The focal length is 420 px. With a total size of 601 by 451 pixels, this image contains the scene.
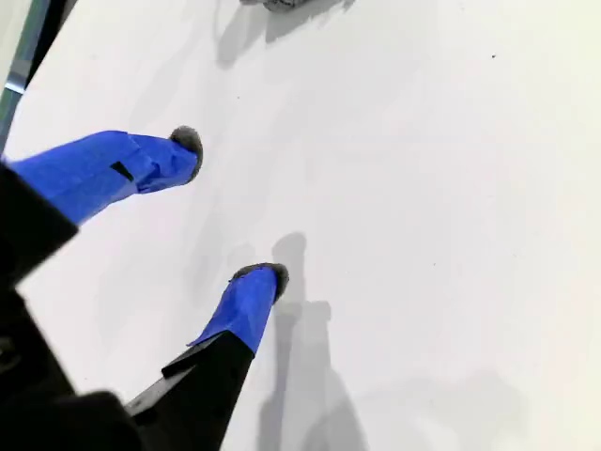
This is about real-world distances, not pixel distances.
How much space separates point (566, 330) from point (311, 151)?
0.116 m

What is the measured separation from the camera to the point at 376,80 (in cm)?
16.2

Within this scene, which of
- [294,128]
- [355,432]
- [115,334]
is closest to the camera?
[355,432]

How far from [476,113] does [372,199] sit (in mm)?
44

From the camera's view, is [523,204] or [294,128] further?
[294,128]

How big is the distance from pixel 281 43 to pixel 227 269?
11.8 centimetres

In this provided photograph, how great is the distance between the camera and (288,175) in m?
0.191

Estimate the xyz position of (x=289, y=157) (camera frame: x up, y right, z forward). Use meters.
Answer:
(0.031, -0.007, 0.193)

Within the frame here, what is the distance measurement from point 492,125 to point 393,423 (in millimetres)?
94

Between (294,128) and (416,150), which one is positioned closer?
(416,150)

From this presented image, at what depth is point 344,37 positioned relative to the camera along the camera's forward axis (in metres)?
0.183

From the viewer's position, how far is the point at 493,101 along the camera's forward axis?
0.416 ft

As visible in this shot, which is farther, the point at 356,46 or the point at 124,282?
the point at 124,282

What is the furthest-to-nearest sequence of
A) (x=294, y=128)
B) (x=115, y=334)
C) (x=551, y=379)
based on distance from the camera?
(x=115, y=334) → (x=294, y=128) → (x=551, y=379)

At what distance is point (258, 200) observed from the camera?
20.2 cm

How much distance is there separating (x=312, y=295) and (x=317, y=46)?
11.4 centimetres

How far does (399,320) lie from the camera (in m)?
0.135

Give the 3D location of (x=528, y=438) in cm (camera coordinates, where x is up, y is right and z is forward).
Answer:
(-5.1, 5.4, 10.2)

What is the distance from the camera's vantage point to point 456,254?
12.6cm

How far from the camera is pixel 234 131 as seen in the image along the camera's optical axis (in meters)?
0.231

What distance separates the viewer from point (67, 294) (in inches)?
13.13

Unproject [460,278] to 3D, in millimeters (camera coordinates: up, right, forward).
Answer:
(-16, 45, 123)
